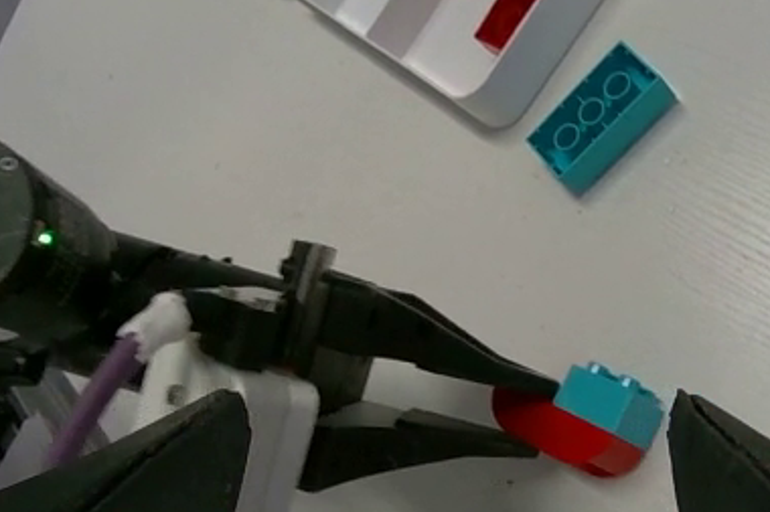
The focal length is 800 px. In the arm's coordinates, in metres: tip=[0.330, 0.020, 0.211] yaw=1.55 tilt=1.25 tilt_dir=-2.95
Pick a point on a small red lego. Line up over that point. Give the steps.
Small red lego: pixel (515, 1)
Where the gripper would land: (744, 497)
Offset right in the image ≈ -0.085 m
Offset up in the image ≈ 0.248 m
Image right, in the arm's axes = (cos(yaw), sin(yaw)) = (cos(1.55), sin(1.55)) = (0.021, 1.000)
Image up, in the arm's axes = (-sin(yaw), cos(yaw)) = (-1.000, 0.021)
Move = offset right × image right + offset up × image up = -0.085 × (0.021, 1.000) + 0.248 × (-1.000, 0.021) = (-0.250, -0.080) m
Target = tip + move = (0.330, 0.020) + (-0.250, -0.080) = (0.080, -0.060) m
Length of the move = √((-0.250)² + (-0.080)²) = 0.262 m
Lined up already (within 0.02 m)? 0.262 ≥ 0.02, so no
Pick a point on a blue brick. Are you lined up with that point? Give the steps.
Blue brick: pixel (619, 102)
Where the gripper would land: (744, 497)
Offset right in the image ≈ -0.036 m
Offset up in the image ≈ 0.176 m
Image right, in the arm's axes = (cos(yaw), sin(yaw)) = (cos(1.55), sin(1.55)) = (0.021, 1.000)
Image up, in the arm's axes = (-sin(yaw), cos(yaw)) = (-1.000, 0.021)
Move = offset right × image right + offset up × image up = -0.036 × (0.021, 1.000) + 0.176 × (-1.000, 0.021) = (-0.177, -0.032) m
Target = tip + move = (0.330, 0.020) + (-0.177, -0.032) = (0.153, -0.012) m
Length of the move = √((-0.177)² + (-0.032)²) = 0.180 m
Lined up (within 0.02 m)? 0.180 ≥ 0.02, so no
